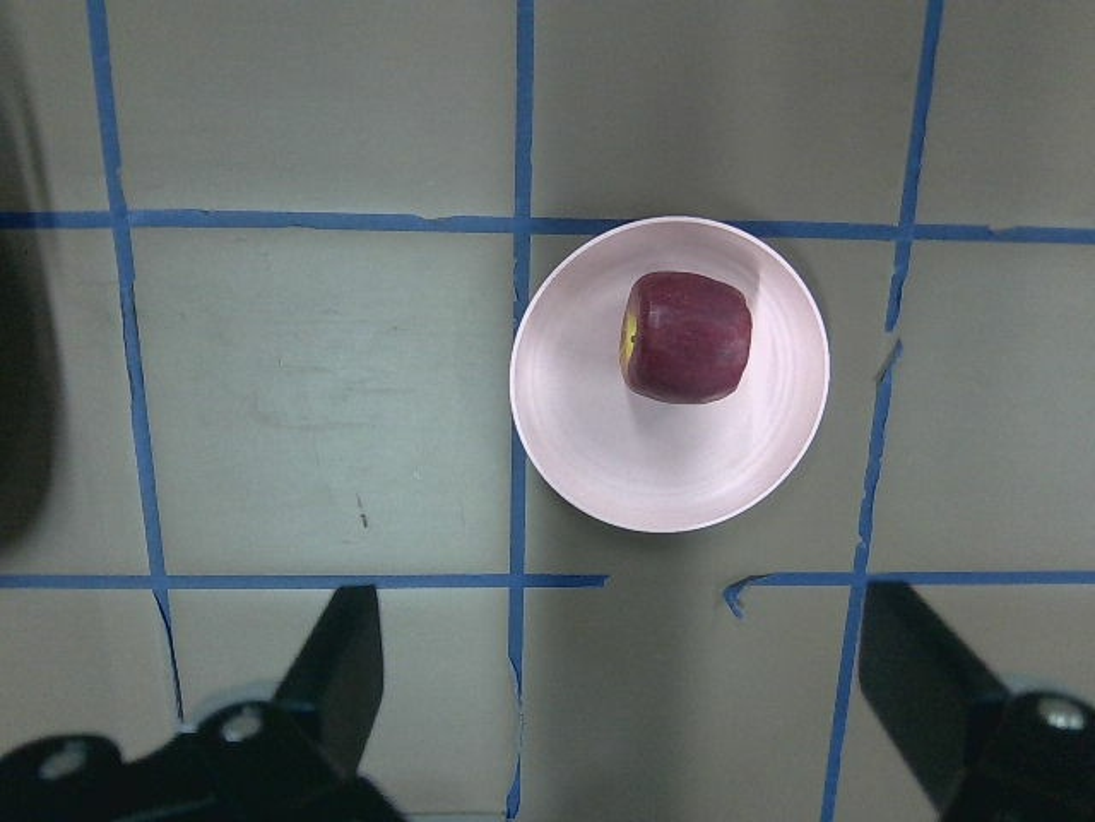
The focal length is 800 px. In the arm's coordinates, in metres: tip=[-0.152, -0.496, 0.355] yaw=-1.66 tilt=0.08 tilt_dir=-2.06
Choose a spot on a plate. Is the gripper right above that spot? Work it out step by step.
Plate: pixel (644, 463)
Where the gripper would land: (553, 339)
Gap right in the image ≈ 0.058 m
Gap up in the image ≈ -0.084 m
Image right, in the arm's axes = (cos(yaw), sin(yaw)) = (cos(-1.66), sin(-1.66)) = (-0.089, -0.996)
Image up, in the arm's axes = (-sin(yaw), cos(yaw)) = (0.996, -0.089)
Move = gap right × image right + gap up × image up = 0.058 × (-0.089, -0.996) + (-0.084) × (0.996, -0.089) = (-0.089, -0.050) m
Target = tip + move = (-0.152, -0.496) + (-0.089, -0.050) = (-0.241, -0.546) m
Length of the move = √((-0.089)² + (-0.050)²) = 0.102 m
Lined up (within 0.02 m)? 0.102 ≥ 0.02, so no
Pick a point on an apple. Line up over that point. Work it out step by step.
Apple: pixel (686, 334)
Where the gripper would land: (553, 339)
Gap right in the image ≈ 0.069 m
Gap up in the image ≈ 0.011 m
Image right, in the arm's axes = (cos(yaw), sin(yaw)) = (cos(-1.66), sin(-1.66)) = (-0.089, -0.996)
Image up, in the arm's axes = (-sin(yaw), cos(yaw)) = (0.996, -0.089)
Move = gap right × image right + gap up × image up = 0.069 × (-0.089, -0.996) + 0.011 × (0.996, -0.089) = (0.005, -0.070) m
Target = tip + move = (-0.152, -0.496) + (0.005, -0.070) = (-0.147, -0.566) m
Length of the move = √(0.005² + (-0.070)²) = 0.070 m
Lined up to begin with (within 0.02 m)? 0.070 ≥ 0.02, so no
